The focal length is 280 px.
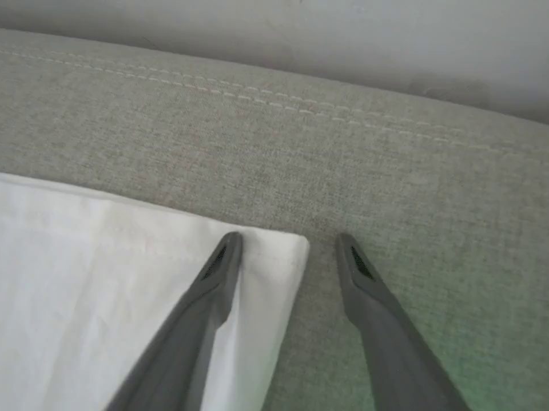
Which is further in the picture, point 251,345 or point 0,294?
point 0,294

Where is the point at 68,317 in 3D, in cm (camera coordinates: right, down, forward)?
(-8.0, 4.4, 11.1)

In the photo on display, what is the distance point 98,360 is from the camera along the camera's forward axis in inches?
4.17

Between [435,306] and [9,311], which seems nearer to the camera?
[435,306]

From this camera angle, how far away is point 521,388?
0.08 meters

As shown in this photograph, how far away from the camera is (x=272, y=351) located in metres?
0.10

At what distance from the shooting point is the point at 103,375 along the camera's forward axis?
103 mm

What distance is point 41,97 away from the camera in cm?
15.2

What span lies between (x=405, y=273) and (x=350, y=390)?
0.04m

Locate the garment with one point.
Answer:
(39, 257)

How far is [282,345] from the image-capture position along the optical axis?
97 mm

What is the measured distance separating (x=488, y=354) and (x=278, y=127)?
0.372ft

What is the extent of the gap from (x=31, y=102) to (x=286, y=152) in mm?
143

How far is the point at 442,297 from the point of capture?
96mm

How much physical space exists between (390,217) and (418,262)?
0.02 metres

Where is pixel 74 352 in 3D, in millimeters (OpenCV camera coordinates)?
(-76, 56, 108)

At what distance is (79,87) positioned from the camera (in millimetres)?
150
